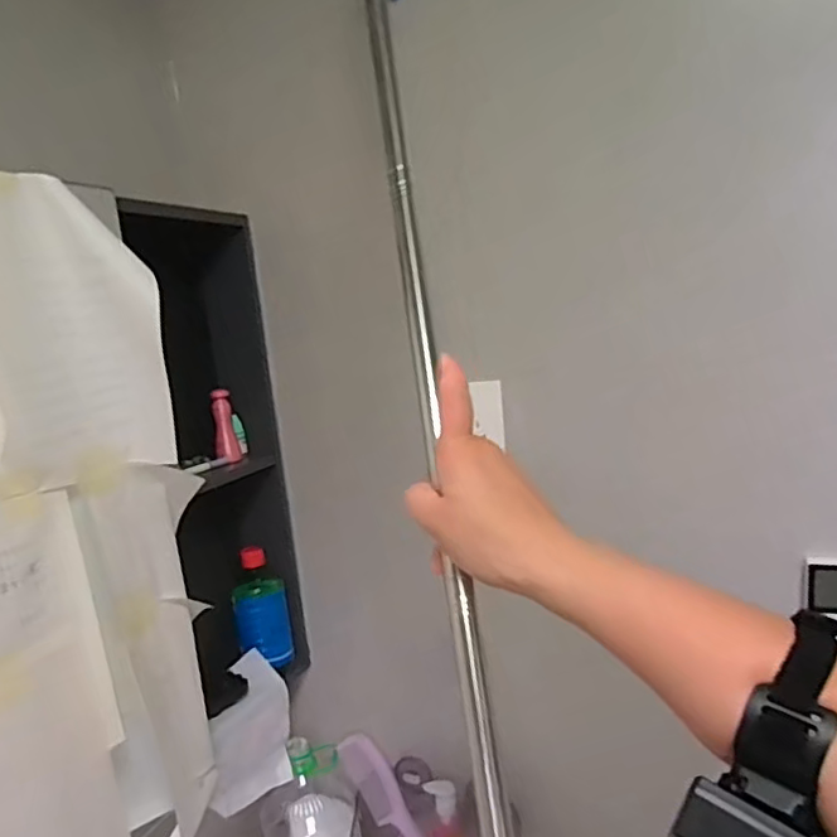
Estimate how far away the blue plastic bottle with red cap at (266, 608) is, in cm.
97.6
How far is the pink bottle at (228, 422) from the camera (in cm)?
92.8
